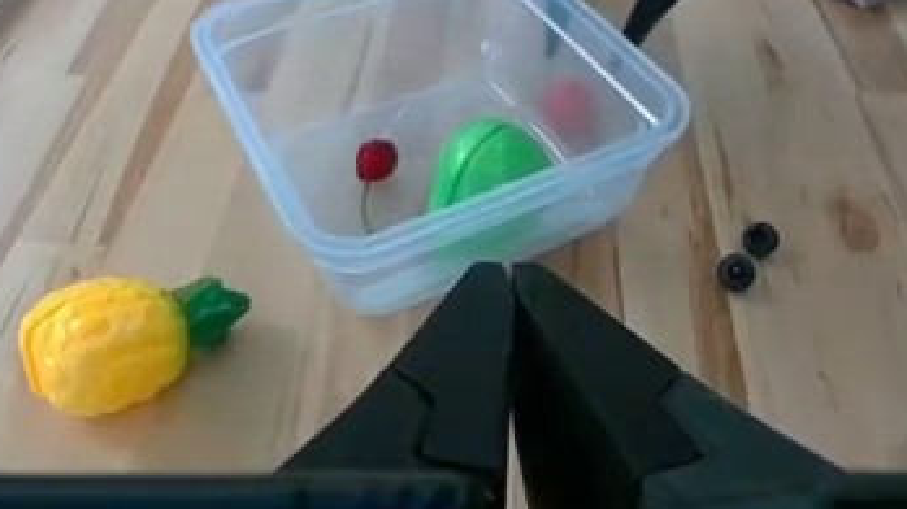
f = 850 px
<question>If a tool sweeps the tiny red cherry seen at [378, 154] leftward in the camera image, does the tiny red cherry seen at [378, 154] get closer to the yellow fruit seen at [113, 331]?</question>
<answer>yes</answer>
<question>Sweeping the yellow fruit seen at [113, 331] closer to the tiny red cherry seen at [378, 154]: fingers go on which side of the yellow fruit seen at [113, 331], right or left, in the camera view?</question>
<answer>left</answer>
